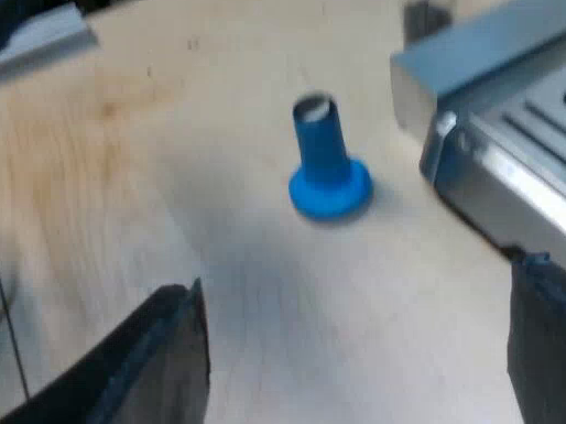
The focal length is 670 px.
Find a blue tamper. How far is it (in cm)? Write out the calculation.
Location: (327, 165)
Edge pixels: (292, 109), (345, 217)
Size in the image = √((345 − 292)² + (217 − 109)²) = 120 px
Real size ≈ 7.1 cm
Depth = focal length × real size ÷ size in the image = 670 × 7.1 ÷ 120 = 39.6 cm
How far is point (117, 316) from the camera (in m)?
0.371
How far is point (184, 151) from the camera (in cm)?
46.1
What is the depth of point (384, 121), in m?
0.458
